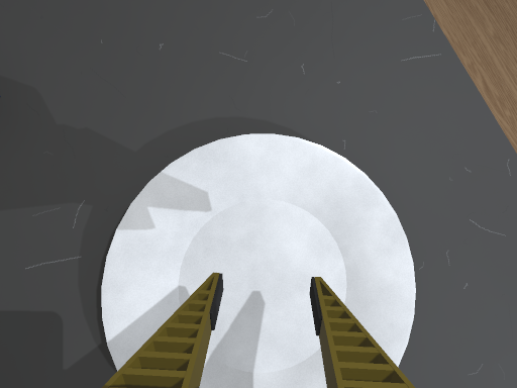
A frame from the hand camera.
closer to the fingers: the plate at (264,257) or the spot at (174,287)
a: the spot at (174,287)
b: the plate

b

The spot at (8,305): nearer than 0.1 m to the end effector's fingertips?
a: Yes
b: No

b

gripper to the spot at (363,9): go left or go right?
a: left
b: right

b

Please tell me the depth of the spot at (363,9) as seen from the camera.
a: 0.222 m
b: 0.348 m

a

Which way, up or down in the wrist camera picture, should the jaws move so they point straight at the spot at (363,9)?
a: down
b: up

b

